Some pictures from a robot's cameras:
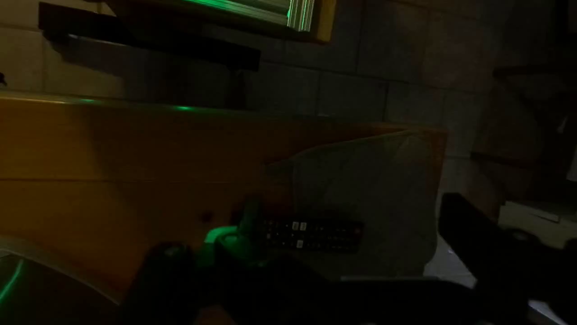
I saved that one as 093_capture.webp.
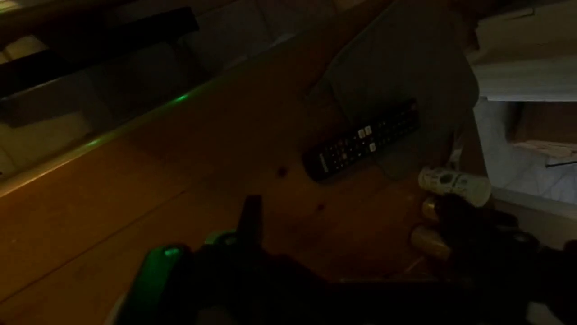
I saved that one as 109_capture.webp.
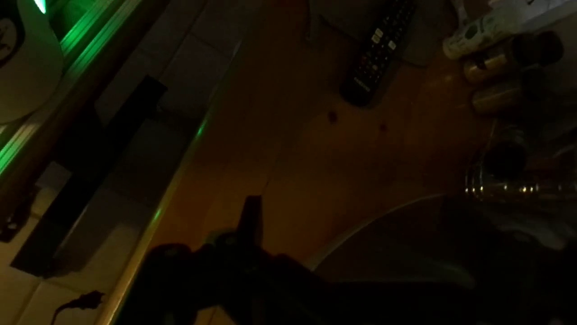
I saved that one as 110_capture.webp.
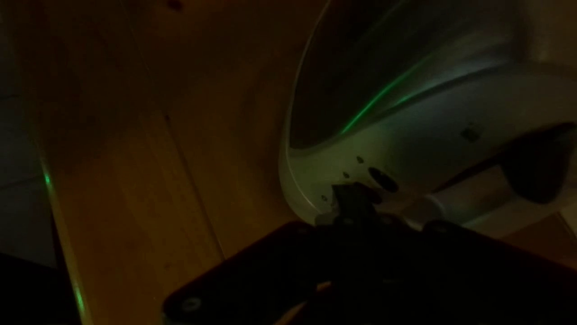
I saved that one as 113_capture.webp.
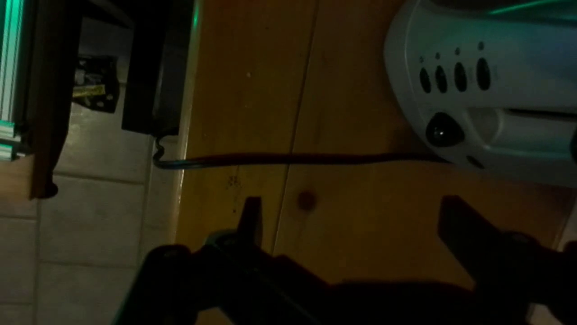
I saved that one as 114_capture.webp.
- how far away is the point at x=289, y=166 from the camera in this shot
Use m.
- 0.266 m.
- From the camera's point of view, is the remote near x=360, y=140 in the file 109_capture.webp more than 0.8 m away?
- No.
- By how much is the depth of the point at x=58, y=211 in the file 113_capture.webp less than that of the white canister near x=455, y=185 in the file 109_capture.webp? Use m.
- 0.238 m.
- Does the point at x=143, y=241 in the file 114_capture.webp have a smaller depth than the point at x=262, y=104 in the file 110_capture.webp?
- No.
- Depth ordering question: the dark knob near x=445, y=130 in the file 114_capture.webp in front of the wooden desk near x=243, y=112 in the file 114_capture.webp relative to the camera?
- Yes.
